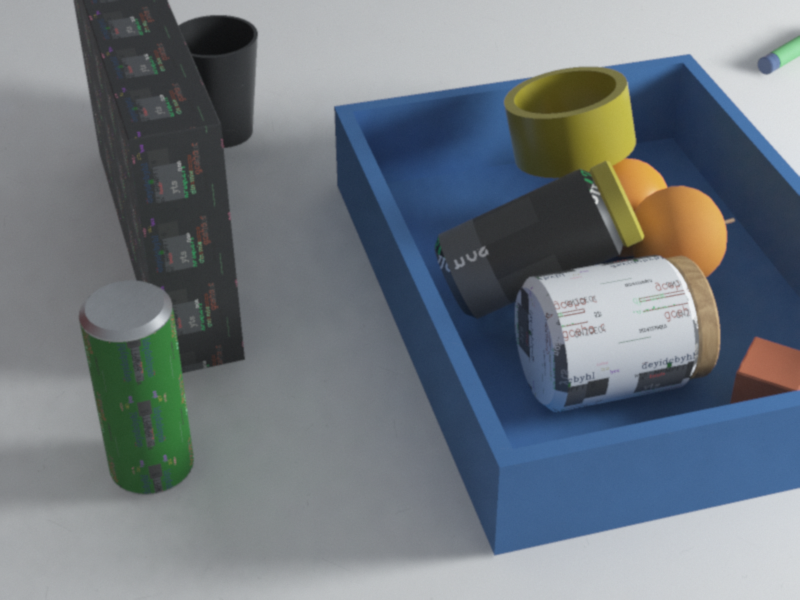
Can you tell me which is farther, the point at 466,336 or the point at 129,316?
the point at 466,336

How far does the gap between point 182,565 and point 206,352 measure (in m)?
0.17

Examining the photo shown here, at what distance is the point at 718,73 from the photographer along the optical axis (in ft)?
4.09

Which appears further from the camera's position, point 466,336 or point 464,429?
point 466,336

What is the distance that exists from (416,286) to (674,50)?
513 millimetres

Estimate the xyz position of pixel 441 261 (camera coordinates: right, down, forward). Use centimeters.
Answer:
(2.8, -2.6, 91.9)

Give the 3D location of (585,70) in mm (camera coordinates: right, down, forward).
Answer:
(141, -174, 1037)

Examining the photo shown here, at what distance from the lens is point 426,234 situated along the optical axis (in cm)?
105.2

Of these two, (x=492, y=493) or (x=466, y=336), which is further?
(x=466, y=336)

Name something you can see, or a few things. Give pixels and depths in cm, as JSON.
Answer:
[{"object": "cup", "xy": [226, 70], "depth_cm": 109.8}, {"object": "box", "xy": [165, 169], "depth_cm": 83.1}]

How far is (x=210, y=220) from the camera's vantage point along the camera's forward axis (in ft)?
2.84

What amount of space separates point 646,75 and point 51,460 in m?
0.56

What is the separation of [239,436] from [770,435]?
0.33 metres

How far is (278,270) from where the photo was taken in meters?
1.02

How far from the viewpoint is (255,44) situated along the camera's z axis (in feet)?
3.64

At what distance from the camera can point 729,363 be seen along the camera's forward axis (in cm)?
93.6

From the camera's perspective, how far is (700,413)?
2.610ft

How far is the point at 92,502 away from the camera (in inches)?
33.24
